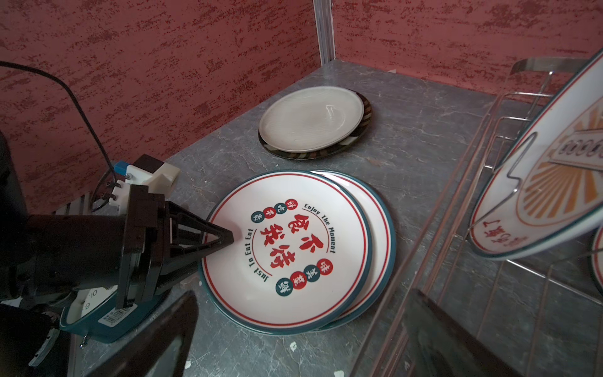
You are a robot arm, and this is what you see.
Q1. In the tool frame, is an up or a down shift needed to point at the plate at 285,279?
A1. Down.

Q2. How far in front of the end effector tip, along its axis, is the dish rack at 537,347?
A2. 3 cm.

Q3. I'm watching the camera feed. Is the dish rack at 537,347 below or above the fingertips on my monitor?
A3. Below.

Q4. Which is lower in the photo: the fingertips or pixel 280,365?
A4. Pixel 280,365.

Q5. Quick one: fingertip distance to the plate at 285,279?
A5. 15 cm.

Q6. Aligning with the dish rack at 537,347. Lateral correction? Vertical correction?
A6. Right 20 cm; down 10 cm.

